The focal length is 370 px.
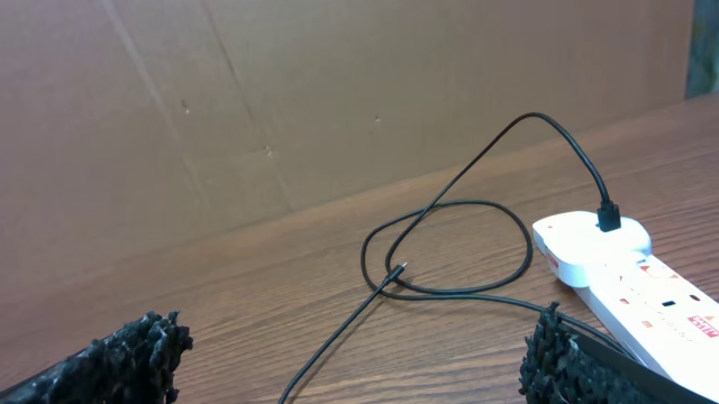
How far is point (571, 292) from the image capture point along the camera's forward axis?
1.029ft

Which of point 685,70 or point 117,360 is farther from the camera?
point 685,70

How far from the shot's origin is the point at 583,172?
47.7 centimetres

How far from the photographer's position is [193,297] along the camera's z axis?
1.645ft

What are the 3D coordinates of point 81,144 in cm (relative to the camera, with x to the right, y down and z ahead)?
(-47.1, -9.6, 61.8)

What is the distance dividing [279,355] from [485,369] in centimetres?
19.3

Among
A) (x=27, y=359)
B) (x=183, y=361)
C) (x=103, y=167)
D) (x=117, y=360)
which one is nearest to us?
(x=117, y=360)

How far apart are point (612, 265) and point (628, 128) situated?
1.261 feet

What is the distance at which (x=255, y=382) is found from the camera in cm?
33.5

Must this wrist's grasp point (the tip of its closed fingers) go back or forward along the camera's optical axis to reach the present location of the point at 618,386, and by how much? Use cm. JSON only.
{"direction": "back", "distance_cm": 3.1}

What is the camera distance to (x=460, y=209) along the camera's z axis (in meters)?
0.492

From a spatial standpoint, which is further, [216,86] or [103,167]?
[103,167]

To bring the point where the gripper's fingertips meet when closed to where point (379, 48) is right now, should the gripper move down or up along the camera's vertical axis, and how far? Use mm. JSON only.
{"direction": "up", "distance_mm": 264}

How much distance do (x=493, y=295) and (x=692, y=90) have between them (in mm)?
527

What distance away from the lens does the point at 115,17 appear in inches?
21.19

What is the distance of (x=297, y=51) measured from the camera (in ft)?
1.811

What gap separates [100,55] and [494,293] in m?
0.651

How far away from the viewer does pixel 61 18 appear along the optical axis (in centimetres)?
54.0

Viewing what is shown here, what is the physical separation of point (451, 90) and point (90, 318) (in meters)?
0.650

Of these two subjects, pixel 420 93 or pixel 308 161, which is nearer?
pixel 420 93

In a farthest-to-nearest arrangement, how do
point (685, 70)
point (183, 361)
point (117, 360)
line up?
1. point (685, 70)
2. point (183, 361)
3. point (117, 360)

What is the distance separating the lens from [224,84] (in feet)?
1.886

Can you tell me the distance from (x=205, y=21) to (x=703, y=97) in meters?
0.771

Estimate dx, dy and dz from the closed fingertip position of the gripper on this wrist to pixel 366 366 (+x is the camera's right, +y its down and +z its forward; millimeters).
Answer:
(9, 108, 218)

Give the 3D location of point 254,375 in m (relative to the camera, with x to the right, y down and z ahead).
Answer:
(-0.096, 0.165, 0.342)

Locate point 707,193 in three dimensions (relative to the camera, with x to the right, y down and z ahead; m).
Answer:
(0.362, -0.007, 0.372)

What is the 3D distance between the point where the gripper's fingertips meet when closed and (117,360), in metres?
0.053
